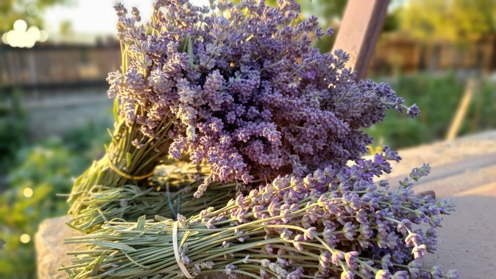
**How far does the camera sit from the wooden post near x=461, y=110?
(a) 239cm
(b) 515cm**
(a)

